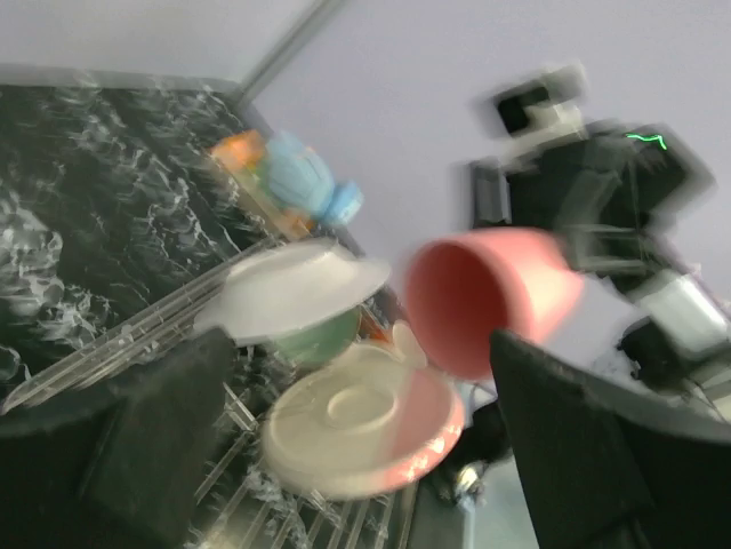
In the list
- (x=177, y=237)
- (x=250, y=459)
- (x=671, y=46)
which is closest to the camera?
(x=250, y=459)

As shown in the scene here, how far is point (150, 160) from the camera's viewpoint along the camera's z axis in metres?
0.546

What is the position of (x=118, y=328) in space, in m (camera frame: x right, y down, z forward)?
(-0.229, 0.046, 0.407)

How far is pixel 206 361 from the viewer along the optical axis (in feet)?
0.406

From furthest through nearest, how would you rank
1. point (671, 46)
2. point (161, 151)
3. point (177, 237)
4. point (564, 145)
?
point (671, 46) > point (161, 151) > point (177, 237) > point (564, 145)

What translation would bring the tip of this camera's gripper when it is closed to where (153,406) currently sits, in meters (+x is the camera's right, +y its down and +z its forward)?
(-0.043, 0.007, -0.057)

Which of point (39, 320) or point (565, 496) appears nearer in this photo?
point (565, 496)

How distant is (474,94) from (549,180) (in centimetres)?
59.1

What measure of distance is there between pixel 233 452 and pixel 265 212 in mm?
370

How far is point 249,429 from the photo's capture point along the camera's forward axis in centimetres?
46.6

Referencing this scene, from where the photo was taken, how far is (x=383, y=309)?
824 millimetres

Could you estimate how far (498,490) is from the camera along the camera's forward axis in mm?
825

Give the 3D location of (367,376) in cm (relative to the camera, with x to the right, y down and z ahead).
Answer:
(0.0, 11.1, 50.7)

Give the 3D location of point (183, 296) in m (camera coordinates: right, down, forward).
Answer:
(-0.201, 0.020, 0.484)

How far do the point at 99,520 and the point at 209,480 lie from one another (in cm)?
37.5

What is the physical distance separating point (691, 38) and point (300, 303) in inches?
30.79

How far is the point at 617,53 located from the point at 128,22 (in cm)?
76.0

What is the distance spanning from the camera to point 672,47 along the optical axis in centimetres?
73.1

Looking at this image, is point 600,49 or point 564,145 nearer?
point 564,145

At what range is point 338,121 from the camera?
0.947 metres

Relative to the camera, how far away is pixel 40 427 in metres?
0.062

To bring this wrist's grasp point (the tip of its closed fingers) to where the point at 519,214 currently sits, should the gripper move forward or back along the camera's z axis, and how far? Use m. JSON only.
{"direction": "forward", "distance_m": 0.186}

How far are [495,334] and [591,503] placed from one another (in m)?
0.068

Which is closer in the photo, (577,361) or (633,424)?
(633,424)

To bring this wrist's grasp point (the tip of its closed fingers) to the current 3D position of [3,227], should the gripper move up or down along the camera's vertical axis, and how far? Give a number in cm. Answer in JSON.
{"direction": "up", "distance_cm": 6.3}

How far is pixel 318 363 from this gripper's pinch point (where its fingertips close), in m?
0.415

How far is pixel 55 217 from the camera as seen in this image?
0.413m
